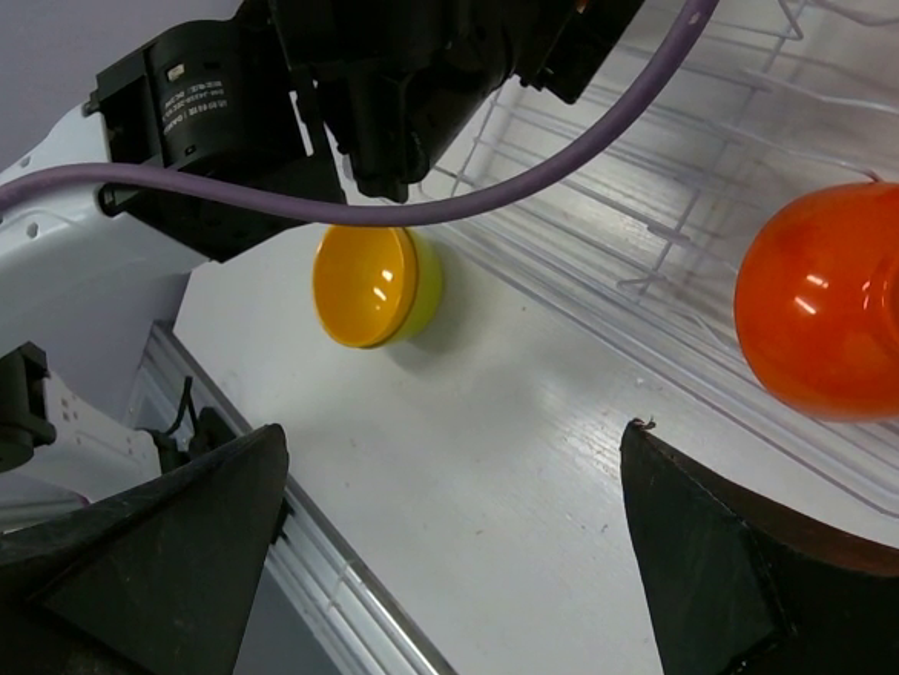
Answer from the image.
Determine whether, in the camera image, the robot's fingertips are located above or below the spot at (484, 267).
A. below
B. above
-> A.
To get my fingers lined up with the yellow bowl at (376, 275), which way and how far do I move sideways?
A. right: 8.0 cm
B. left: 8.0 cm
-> B.
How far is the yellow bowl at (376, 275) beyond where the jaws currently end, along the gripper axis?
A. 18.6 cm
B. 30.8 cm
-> B.
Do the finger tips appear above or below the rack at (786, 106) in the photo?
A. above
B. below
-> B.
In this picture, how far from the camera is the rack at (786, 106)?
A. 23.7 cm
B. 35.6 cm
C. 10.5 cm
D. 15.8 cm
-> B.
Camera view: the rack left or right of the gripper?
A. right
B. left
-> A.
